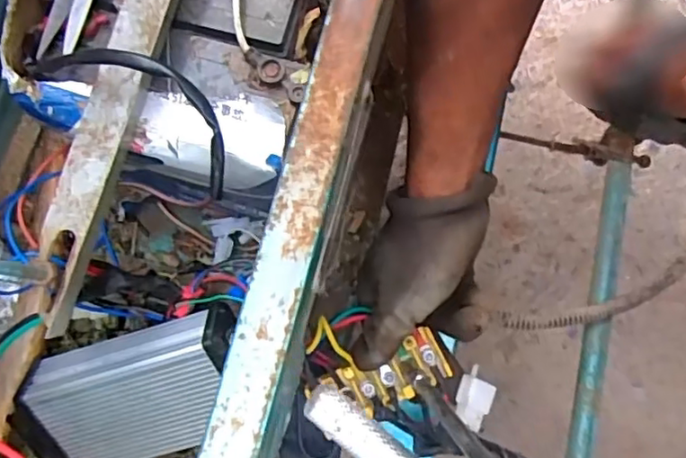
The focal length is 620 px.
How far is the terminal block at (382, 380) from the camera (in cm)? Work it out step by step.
Endpoints: (319, 384), (439, 338)
Physical size ≈ 8.5 cm
Size in the image = √((439 - 319)² + (384 - 338)²) = 129 px
Depth = focal length × physical size / size in the image = 620 × 8.5 / 129 = 40.9 cm
